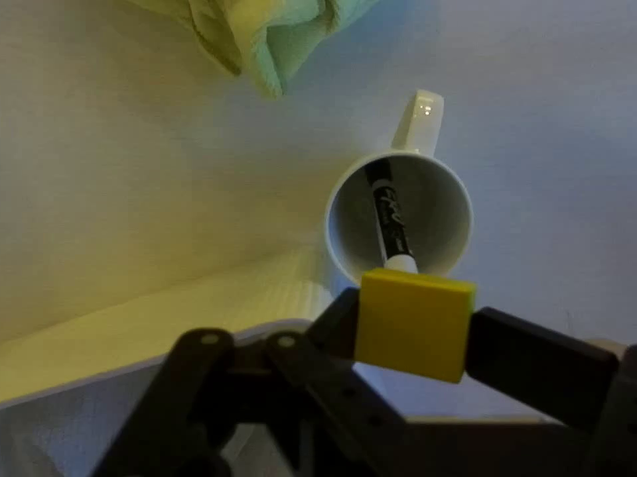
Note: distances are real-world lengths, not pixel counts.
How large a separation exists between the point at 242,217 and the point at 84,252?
0.135m

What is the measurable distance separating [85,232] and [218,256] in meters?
0.109

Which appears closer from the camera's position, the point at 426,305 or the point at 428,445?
the point at 428,445

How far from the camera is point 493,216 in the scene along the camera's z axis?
37.2 centimetres

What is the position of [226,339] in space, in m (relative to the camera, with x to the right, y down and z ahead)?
(-0.023, 0.025, 0.119)

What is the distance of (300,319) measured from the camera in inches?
8.93

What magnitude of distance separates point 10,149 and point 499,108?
1.213 feet

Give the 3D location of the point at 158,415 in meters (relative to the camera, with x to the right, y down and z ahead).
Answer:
(-0.031, 0.034, 0.094)

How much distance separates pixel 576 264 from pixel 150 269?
13.37 inches

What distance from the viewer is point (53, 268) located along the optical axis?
0.404 meters

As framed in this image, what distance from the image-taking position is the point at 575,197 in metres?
0.363

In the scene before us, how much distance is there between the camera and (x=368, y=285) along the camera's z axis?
0.487 ft

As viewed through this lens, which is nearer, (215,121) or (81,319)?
(215,121)

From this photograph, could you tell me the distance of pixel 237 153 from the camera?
1.213 feet

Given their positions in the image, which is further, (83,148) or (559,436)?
(83,148)

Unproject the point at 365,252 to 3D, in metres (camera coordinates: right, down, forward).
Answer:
(0.031, 0.009, 0.314)

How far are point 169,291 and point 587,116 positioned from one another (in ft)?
1.113

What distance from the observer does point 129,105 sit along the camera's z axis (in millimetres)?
364

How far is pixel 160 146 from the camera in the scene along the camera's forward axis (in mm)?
372

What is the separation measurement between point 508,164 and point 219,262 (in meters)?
0.236

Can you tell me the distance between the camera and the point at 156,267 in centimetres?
39.9

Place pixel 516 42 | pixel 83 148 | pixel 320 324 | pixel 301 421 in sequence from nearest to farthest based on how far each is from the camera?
pixel 301 421
pixel 320 324
pixel 516 42
pixel 83 148

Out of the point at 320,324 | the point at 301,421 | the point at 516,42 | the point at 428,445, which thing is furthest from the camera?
the point at 516,42
